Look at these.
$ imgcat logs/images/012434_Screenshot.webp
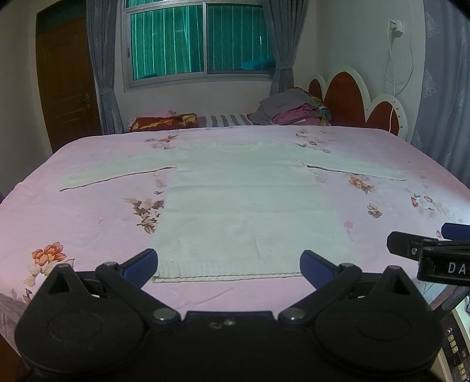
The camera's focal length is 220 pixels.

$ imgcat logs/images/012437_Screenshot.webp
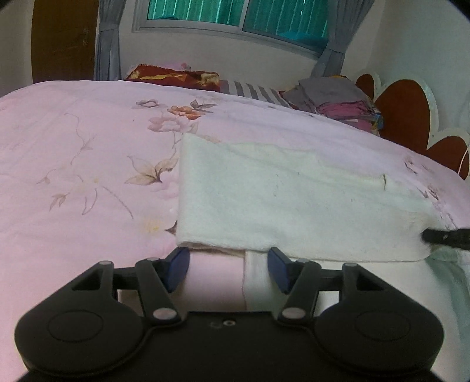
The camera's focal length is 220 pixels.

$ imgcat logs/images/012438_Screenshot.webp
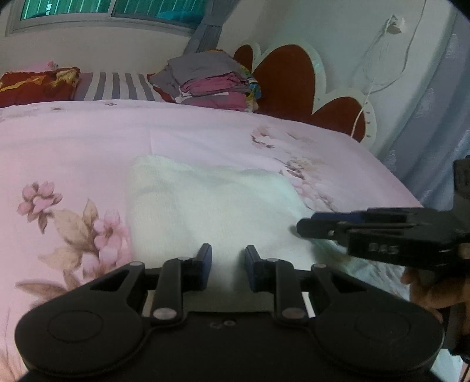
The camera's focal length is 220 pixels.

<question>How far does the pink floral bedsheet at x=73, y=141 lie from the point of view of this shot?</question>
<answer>about 22.0 centimeters</answer>
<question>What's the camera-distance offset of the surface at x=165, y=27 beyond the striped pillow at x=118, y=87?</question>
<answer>about 16.1 centimeters</answer>
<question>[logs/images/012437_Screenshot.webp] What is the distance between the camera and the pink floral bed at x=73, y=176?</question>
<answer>about 18.4 centimeters</answer>
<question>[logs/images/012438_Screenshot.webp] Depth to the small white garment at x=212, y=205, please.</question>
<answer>about 18.7 centimeters</answer>
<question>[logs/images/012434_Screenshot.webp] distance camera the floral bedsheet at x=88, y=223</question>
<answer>about 40.9 centimeters</answer>
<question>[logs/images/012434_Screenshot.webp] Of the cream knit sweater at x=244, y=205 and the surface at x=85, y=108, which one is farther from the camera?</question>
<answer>the surface at x=85, y=108</answer>
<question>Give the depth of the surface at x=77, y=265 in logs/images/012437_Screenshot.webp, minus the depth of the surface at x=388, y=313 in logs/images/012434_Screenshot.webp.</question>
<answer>7.9 centimeters</answer>
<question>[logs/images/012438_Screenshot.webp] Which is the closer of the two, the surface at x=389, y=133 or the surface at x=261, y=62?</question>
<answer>the surface at x=389, y=133</answer>
